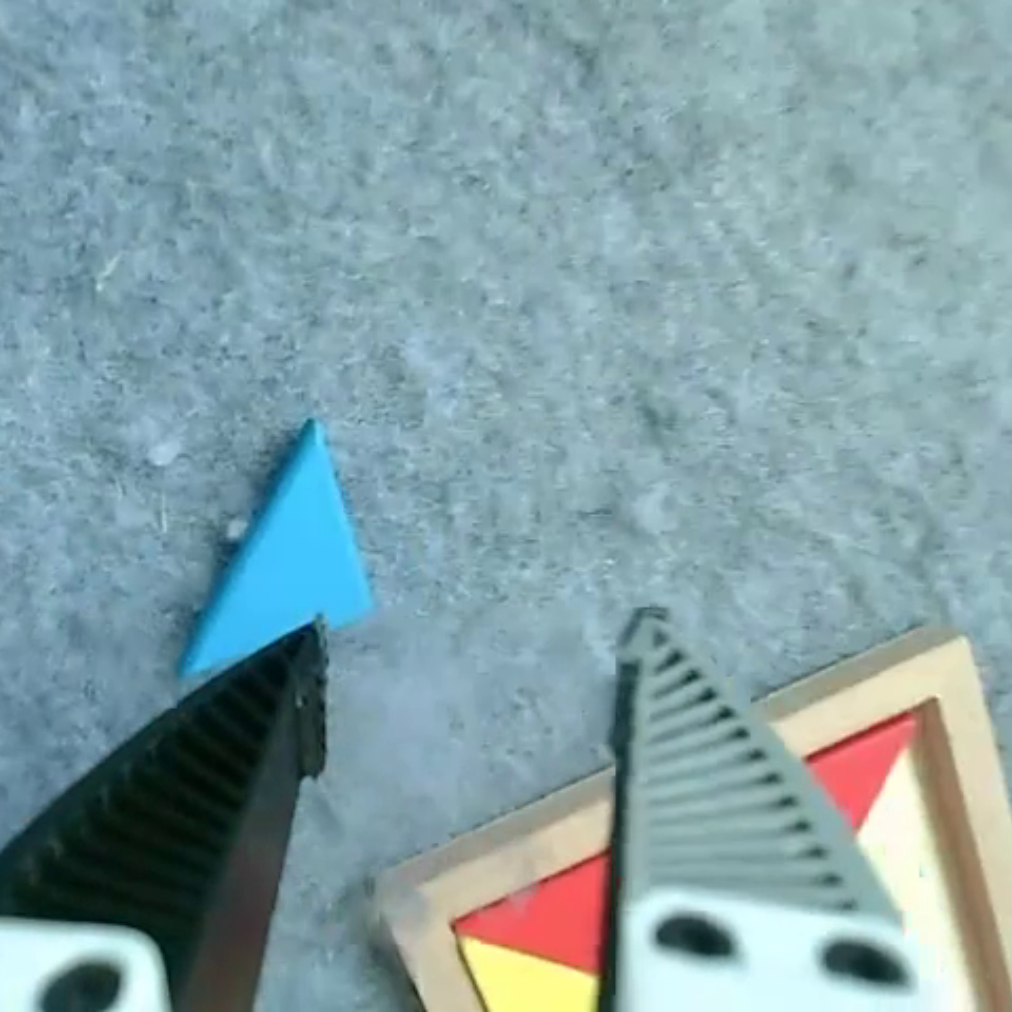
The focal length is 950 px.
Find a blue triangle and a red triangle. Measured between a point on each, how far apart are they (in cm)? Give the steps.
Blue triangle: at (292, 574), depth ≈ 15.4 cm
Red triangle: at (555, 918), depth ≈ 17.3 cm
Offset in the image plane ≈ 7.8 cm
Depth offset = 17.3 - 15.4 = 1.9 cm
Total distance = sqrt(offset in the image plane^2 + depth offset^2) = sqrt(7.8^2 + 1.9^2) = 8.0 cm
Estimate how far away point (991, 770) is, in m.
0.185
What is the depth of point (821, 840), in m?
0.084
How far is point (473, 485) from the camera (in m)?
0.166
